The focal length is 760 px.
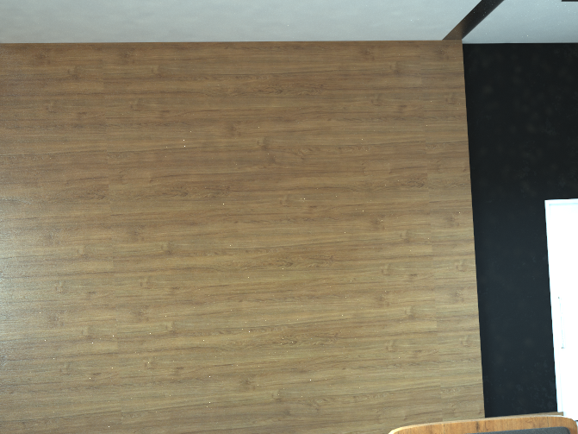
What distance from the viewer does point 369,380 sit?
22.8 feet

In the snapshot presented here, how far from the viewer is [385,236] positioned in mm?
7125

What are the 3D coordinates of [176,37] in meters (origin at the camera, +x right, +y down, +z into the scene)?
(-1.00, -1.58, 6.93)

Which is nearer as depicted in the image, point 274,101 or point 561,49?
point 274,101

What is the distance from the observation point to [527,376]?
7.28 m

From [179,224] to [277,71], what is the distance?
168cm

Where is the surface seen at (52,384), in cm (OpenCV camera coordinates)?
(-207, 146, 658)

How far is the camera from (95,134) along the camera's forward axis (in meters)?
6.86

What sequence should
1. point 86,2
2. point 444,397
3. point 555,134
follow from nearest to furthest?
point 86,2 < point 444,397 < point 555,134

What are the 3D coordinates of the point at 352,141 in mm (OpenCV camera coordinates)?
(594, -701, 7175)

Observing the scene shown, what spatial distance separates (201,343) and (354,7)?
10.4ft

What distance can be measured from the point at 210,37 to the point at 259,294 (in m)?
2.34

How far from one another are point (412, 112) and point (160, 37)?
7.88 feet

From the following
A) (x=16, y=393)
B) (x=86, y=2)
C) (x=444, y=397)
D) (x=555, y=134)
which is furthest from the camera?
(x=555, y=134)

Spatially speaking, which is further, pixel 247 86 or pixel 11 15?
pixel 247 86

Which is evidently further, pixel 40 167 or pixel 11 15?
pixel 40 167

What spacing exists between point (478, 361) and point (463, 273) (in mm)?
836

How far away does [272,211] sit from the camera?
701 centimetres

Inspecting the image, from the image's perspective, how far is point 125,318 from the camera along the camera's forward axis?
22.1 feet

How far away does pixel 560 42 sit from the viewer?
7672 millimetres

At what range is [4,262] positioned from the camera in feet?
21.8

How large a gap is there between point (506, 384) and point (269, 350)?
2.35 metres

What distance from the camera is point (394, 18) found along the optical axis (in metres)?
6.75
